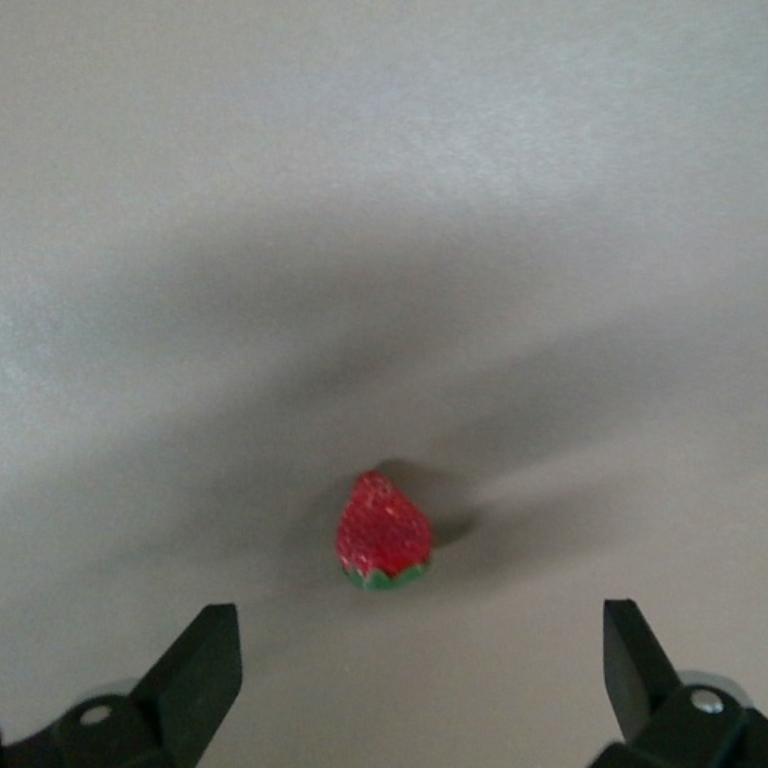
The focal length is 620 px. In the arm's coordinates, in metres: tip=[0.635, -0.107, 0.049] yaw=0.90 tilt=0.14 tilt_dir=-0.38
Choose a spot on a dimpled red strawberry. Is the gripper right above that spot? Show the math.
Dimpled red strawberry: pixel (383, 543)
Where the gripper would land: (423, 546)
Error right in the image ≈ -0.012 m
Error up in the image ≈ 0.003 m
Image right, in the arm's axes = (cos(yaw), sin(yaw)) = (cos(0.90), sin(0.90)) = (0.622, 0.783)
Image up, in the arm's axes = (-sin(yaw), cos(yaw)) = (-0.783, 0.622)
Move = error right · image right + error up · image up = -0.012 · (0.622, 0.783) + 0.003 · (-0.783, 0.622) = (-0.010, -0.008) m
New position = tip + move = (0.635, -0.107) + (-0.010, -0.008) = (0.625, -0.115) m
Distance to move = √((-0.010)² + (-0.008)²) = 0.013 m
Lined up (within 0.02 m)? 0.013 < 0.02, so yes
